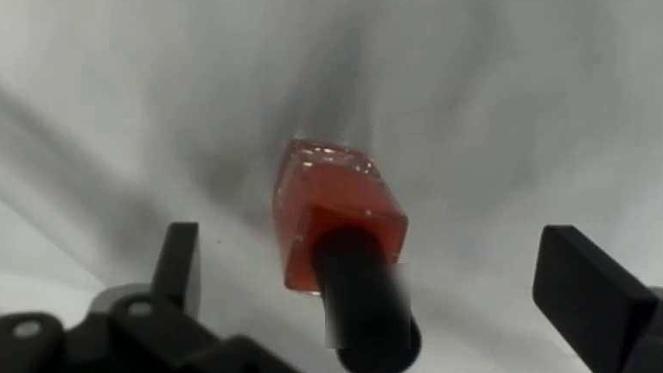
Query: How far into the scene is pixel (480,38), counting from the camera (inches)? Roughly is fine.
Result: roughly 7 in
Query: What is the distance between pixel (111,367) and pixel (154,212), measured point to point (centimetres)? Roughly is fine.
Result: roughly 9 cm
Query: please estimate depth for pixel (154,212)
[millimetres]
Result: roughly 193 mm
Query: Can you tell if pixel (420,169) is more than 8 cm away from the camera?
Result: yes
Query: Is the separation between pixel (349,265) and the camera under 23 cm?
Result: yes
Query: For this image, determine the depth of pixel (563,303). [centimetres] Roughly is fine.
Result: roughly 16 cm
